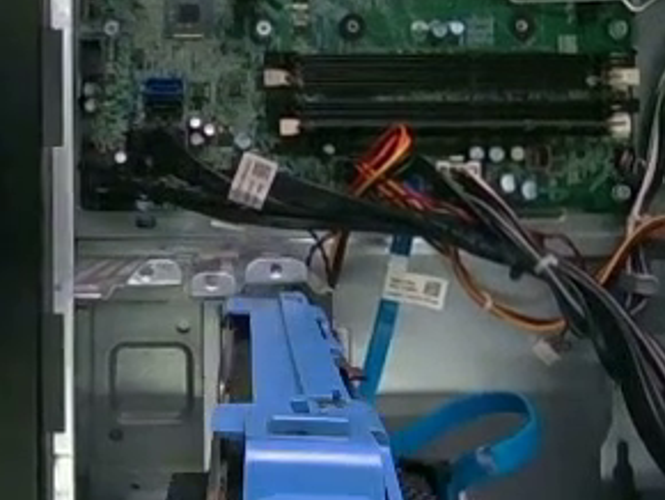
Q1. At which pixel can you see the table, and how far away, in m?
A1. I can't find the table in this picture.

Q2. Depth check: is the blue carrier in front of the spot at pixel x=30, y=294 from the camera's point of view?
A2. Yes.

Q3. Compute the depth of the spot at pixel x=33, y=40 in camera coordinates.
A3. It's roughly 0.229 metres from the lens.

